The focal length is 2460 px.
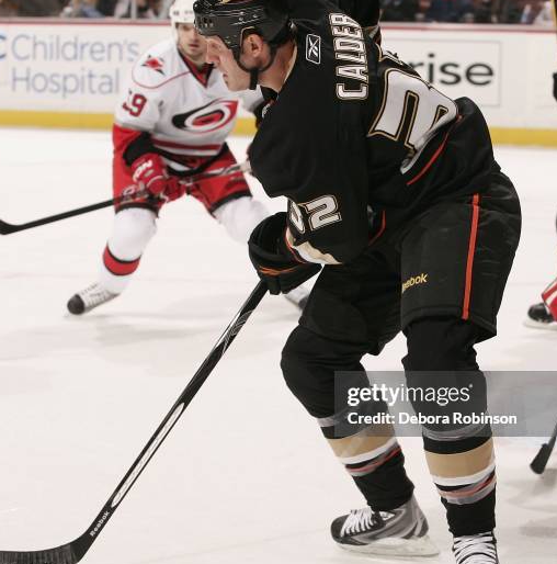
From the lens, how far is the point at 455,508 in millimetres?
3833

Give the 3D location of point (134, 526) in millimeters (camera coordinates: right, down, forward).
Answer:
(-264, 447, 4518)

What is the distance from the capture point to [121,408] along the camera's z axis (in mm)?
6014

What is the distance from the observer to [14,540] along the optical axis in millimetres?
4358

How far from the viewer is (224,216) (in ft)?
26.3

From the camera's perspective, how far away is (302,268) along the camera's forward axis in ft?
13.5

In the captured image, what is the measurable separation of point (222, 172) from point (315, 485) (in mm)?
3177

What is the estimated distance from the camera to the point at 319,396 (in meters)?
4.13

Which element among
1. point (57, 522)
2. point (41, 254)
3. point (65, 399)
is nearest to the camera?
point (57, 522)

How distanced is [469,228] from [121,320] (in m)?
4.25

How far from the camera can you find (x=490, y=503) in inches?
151

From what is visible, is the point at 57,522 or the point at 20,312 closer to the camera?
the point at 57,522

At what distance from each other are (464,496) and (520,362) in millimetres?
3113

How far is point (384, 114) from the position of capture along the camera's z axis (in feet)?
12.2

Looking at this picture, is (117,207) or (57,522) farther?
(117,207)

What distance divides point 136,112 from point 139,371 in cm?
134

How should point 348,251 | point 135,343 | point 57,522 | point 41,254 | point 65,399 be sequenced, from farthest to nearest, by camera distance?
point 41,254 > point 135,343 > point 65,399 > point 57,522 > point 348,251

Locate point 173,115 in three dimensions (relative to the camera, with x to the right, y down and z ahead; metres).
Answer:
(-0.34, -0.54, 7.97)

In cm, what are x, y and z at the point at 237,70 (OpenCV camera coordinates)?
(-6, -32, 375)

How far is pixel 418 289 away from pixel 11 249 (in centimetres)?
655

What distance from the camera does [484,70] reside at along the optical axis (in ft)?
52.7

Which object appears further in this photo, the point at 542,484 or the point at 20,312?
the point at 20,312

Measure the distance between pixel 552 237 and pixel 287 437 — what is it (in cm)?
528
